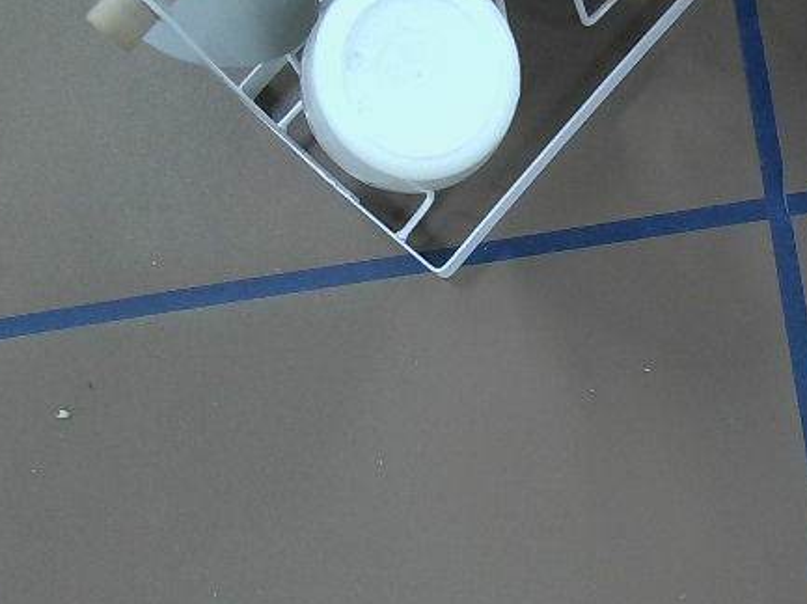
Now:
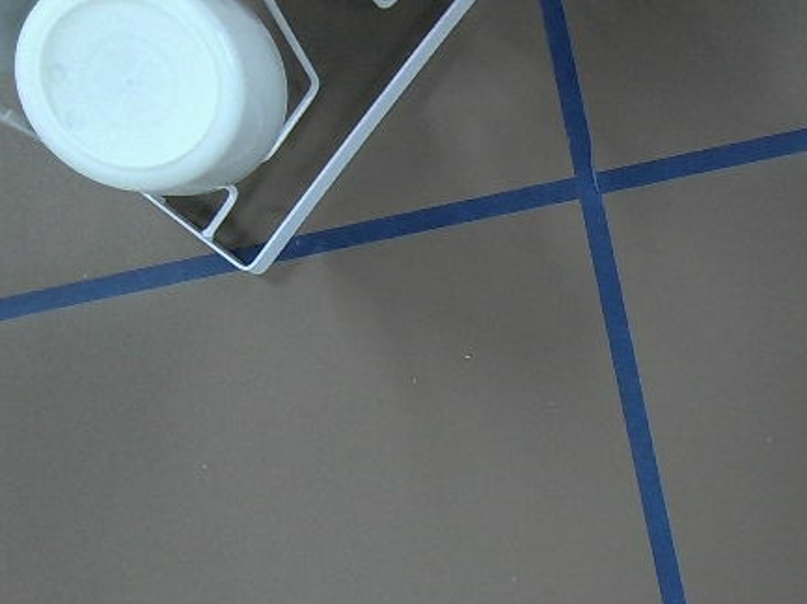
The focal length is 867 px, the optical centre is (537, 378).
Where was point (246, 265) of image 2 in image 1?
[437, 267]
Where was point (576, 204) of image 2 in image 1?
[765, 224]
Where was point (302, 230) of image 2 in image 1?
[490, 236]
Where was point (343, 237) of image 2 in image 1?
[530, 245]
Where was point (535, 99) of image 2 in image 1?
[729, 120]
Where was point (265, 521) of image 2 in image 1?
[436, 519]
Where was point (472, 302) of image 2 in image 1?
[654, 316]
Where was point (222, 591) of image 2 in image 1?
[389, 586]
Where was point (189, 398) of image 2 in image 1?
[369, 393]
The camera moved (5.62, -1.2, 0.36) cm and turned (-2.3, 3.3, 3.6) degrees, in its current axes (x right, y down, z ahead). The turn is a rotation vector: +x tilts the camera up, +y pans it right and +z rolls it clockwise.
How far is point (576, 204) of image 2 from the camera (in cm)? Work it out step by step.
Match in image 1: (765, 224)
Lens distortion: small
Without the rotation = (765, 224) rotated by (2.3, -3.3, -3.6) degrees = (703, 178)
Disparity in x = 703 - 576 = 127 px
Pixels from centre = 703 - 537 = 166 px
Depth = (focal length * move right - pixels from centre * move ahead) / disparity = (867 * 5.62 - 166 * 0.36) / 127 = (4872.54 - 59.76) / 127 = 4812.78 / 127 = 37.9 cm
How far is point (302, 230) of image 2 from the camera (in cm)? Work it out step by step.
Match in image 1: (490, 236)
Lens distortion: small
Without the rotation = (490, 236) rotated by (2.3, -3.3, -3.6) degrees = (429, 204)
Disparity in x = 429 - 302 = 127 px
Pixels from centre = 429 - 537 = -108 px
Depth = (focal length * move right - pixels from centre * move ahead) / disparity = (867 * 5.62 - (-108) * 0.36) / 127 = (4872.54 - (-38.88)) / 127 = 4911.42 / 127 = 38.7 cm
